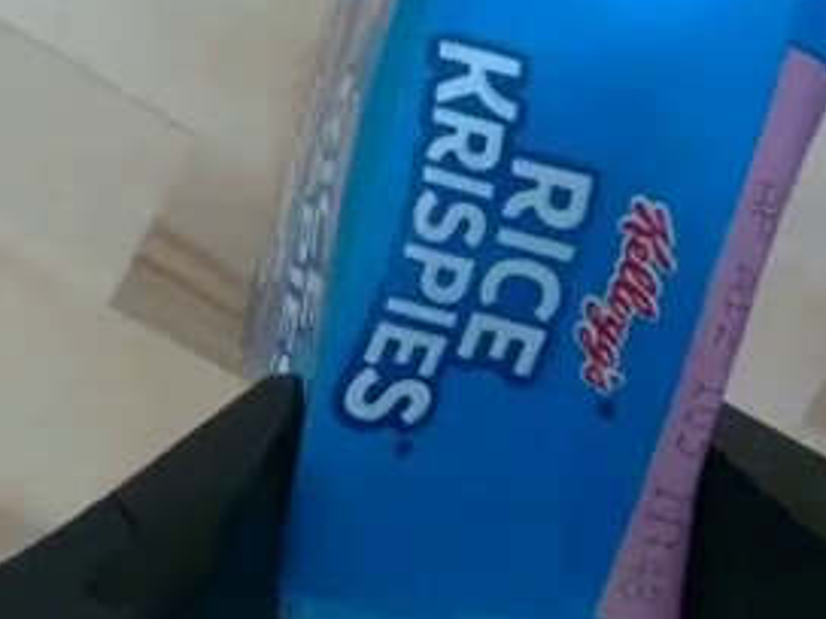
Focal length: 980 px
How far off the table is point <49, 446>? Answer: 0.0 centimetres
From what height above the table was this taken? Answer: 21.9 centimetres
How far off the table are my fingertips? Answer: 11.4 centimetres
